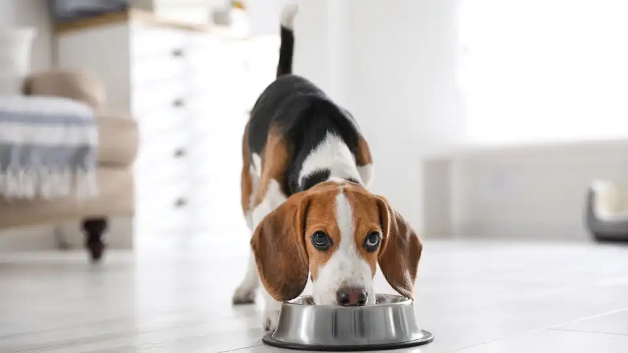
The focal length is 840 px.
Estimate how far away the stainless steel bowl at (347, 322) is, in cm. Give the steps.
Edge pixels: (262, 338), (431, 334)
Physical size ≈ 24.9 cm
Size in pixels = √((431 − 262)² + (338 − 334)²) = 169 px
Distance from the camera = focal length × physical size ÷ size in pixels = 840 × 24.9 ÷ 169 = 123.8 cm
